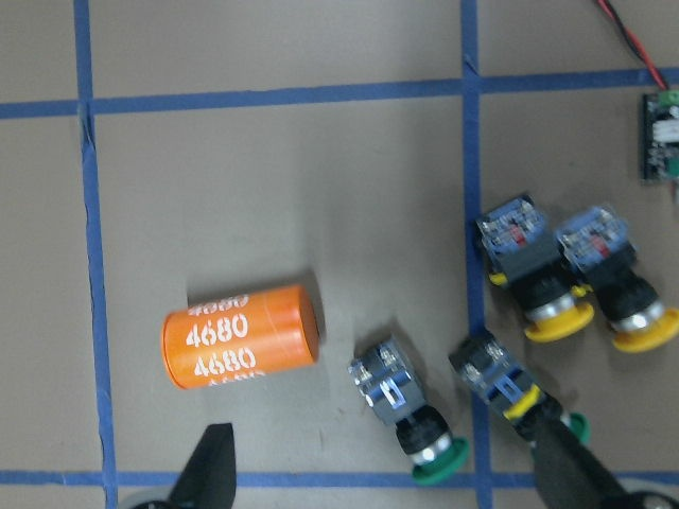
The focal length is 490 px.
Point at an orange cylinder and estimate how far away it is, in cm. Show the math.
Position in the image: (258, 334)
Edge pixels: (163, 354), (315, 321)
Apparent size = sqrt((315 - 163)**2 + (354 - 321)**2) = 156 px
Actual size ~ 8.4 cm
Distance = focal length * actual size / apparent size = 490 * 8.4 / 156 = 26.4 cm
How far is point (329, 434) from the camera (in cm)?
30.6
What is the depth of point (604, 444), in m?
0.29
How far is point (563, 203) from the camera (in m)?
0.29
